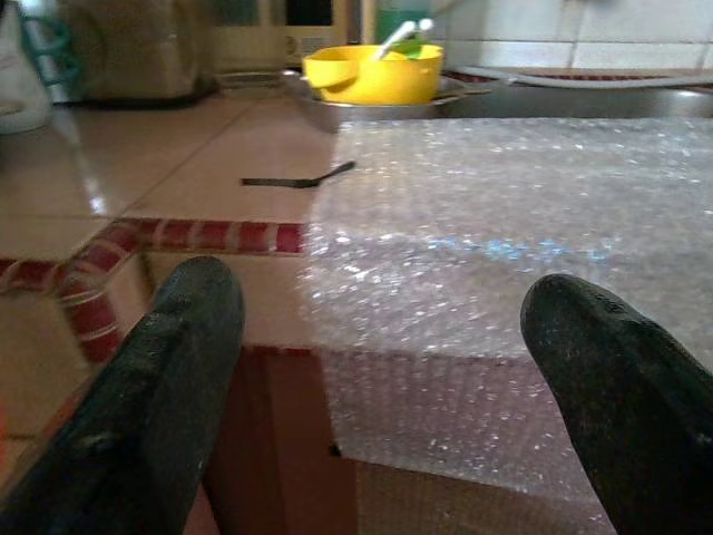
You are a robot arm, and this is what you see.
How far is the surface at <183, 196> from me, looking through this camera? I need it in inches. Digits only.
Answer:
11.0
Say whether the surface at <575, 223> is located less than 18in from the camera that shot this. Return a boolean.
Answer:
true
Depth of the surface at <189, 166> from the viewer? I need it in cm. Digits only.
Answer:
32.3
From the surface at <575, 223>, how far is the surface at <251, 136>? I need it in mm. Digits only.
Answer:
273
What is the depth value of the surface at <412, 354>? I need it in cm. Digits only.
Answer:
23.8
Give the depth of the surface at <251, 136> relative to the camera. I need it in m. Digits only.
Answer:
0.384
